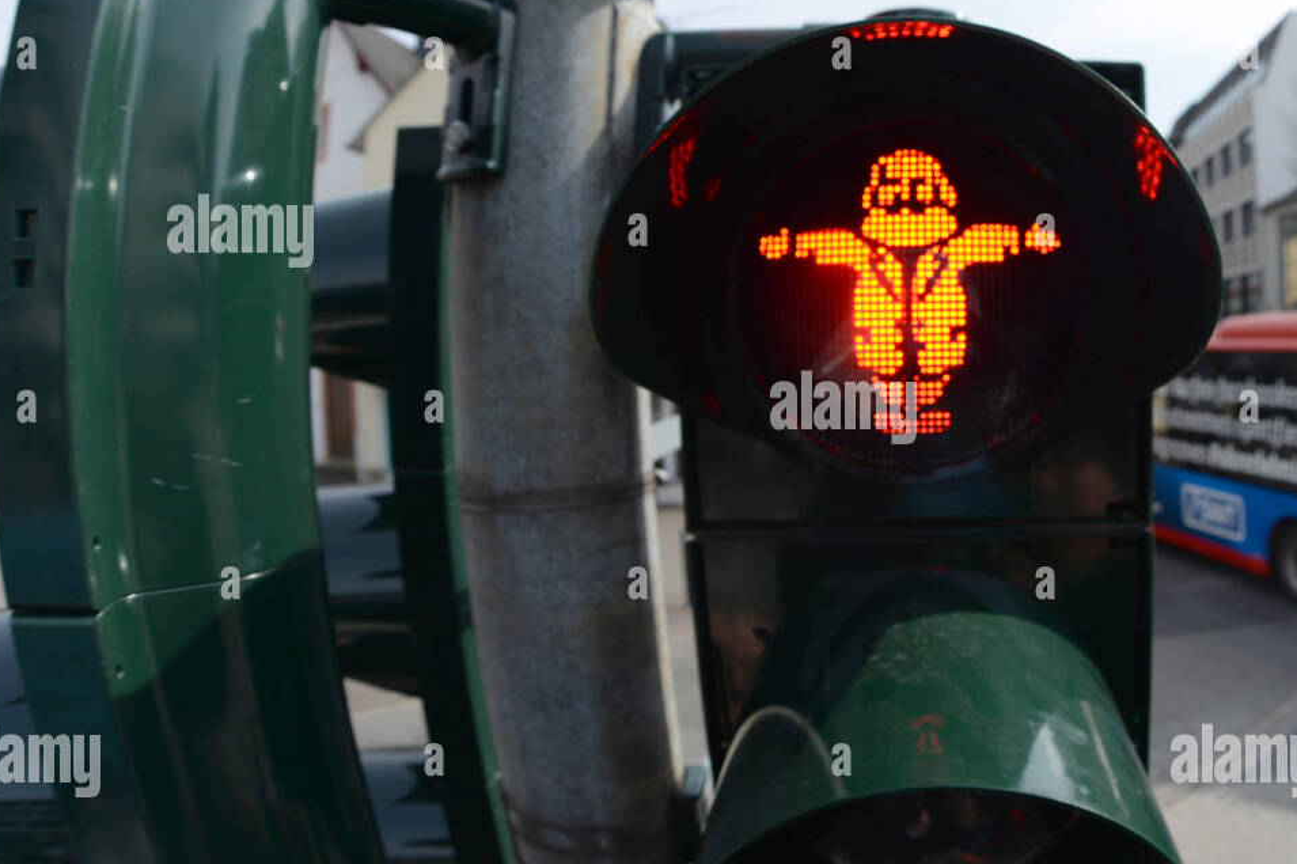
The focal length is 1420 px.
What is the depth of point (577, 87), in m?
0.858
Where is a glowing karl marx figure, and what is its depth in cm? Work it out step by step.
Position in the image: (909, 280)
Opposite edges: (906, 428), (913, 150)
Span in the image = √((913 - 906)² + (428 - 150)²) = 278 px
Real span ≈ 15.1 cm
Distance from the camera = focal length × real span / span in the image = 1420 × 15.1 / 278 = 77.1 cm
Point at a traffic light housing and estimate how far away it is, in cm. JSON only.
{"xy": [914, 474], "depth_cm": 82.1}
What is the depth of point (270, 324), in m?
0.662
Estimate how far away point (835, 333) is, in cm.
77.6
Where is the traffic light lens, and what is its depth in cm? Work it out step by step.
Position in the image: (913, 299)
Opposite edges: (757, 381), (1068, 219)
Span in the image = √((1068 - 757)² + (381 - 219)²) = 351 px
Real span ≈ 19.1 cm
Distance from the camera = focal length × real span / span in the image = 1420 × 19.1 / 351 = 77.3 cm
